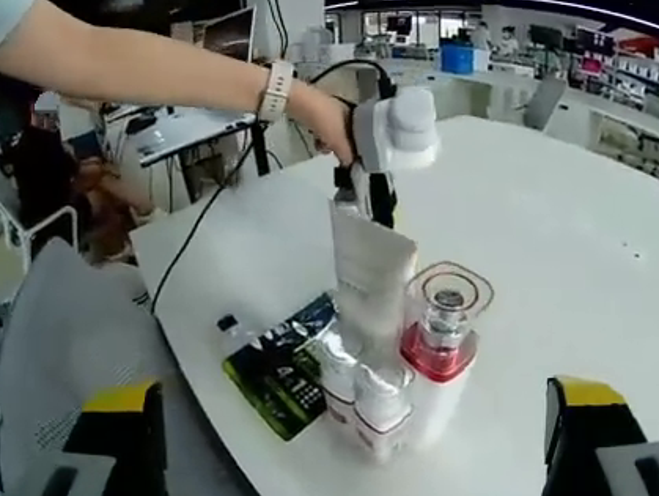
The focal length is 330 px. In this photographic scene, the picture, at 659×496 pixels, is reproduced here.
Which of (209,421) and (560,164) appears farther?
(560,164)

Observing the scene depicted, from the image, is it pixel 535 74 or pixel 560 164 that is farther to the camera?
pixel 535 74

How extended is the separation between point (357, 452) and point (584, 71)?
4.903 meters

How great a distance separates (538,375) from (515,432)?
0.070 metres

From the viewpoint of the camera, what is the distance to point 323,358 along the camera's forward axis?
189 millimetres

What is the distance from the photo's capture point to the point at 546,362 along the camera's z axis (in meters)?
0.269

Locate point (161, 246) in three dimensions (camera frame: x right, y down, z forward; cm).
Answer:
(-28.5, -0.1, 51.0)

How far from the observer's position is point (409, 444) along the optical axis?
219 millimetres

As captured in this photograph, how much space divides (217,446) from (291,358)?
0.382ft

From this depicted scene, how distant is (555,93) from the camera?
1.474m

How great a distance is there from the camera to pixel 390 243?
157 millimetres

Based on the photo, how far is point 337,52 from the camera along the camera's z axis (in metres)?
3.197

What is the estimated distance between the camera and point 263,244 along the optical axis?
49.0cm

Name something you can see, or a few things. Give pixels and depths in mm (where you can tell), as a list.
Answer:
- black cable (186, 243)
- upright white tube (371, 268): 173 mm

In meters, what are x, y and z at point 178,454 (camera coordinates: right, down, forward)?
(-0.143, 0.190, 0.240)

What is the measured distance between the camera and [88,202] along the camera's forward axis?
1269mm

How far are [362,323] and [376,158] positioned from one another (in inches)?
6.09

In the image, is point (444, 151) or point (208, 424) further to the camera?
point (444, 151)
